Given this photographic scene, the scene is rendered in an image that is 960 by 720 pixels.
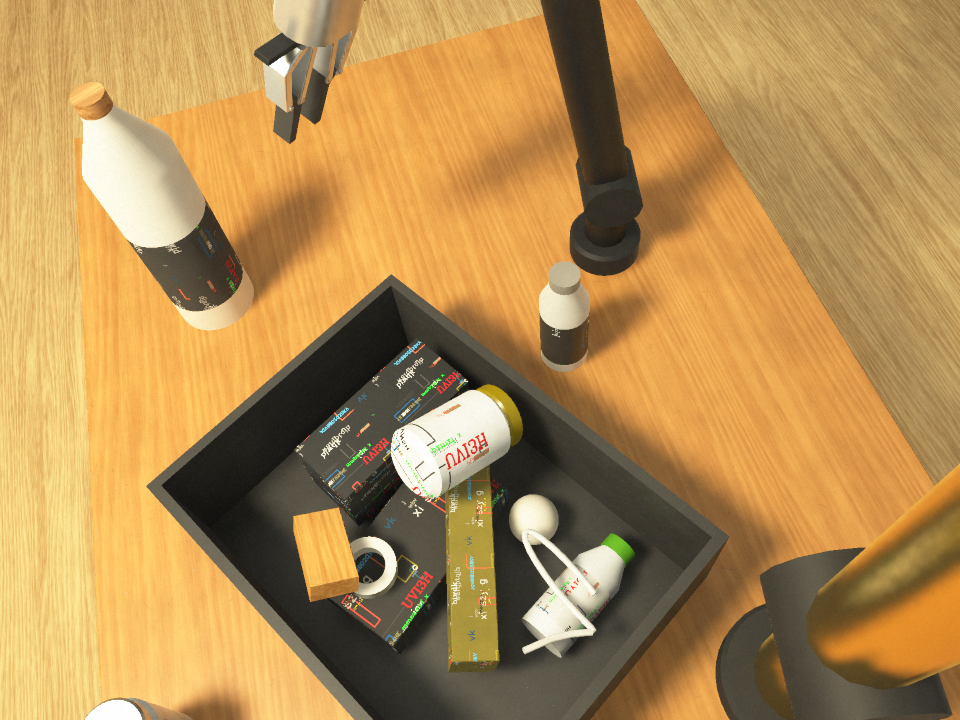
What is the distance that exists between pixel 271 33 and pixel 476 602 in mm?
1961

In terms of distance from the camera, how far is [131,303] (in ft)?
3.222

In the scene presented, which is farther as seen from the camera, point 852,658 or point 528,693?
point 528,693

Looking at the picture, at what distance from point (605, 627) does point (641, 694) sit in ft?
0.206

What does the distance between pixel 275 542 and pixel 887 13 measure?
2038 millimetres

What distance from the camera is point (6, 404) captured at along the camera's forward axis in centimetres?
170.7

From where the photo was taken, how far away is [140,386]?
92.3 centimetres

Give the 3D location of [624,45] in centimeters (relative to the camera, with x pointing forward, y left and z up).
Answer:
(113.3, -19.8, 43.1)

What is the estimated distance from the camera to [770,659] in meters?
0.637

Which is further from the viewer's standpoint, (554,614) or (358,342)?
(358,342)

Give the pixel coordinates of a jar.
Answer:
[456,440]

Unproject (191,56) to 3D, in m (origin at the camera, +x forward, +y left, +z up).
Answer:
(2.208, 0.770, 0.810)

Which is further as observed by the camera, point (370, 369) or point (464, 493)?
point (370, 369)

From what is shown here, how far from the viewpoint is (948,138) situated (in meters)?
1.851

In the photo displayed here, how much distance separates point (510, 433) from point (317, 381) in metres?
0.212

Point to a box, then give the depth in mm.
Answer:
(369, 428), 768 mm

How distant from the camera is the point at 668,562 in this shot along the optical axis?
2.538 feet

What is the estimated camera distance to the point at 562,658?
2.424 ft

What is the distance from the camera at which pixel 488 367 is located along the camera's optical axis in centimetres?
77.3
